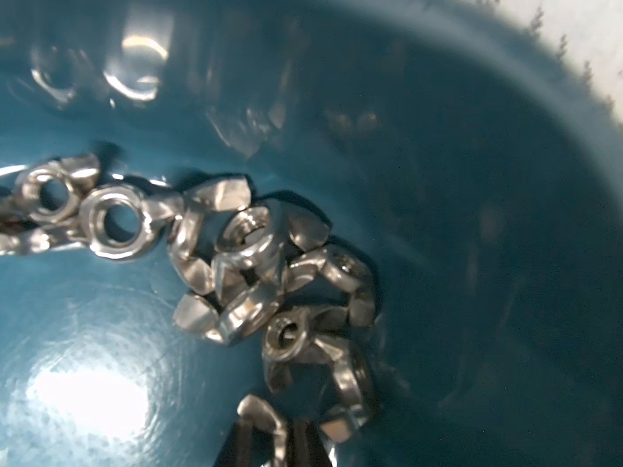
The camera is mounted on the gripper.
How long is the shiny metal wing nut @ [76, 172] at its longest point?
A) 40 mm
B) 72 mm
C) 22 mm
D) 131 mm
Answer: C) 22 mm
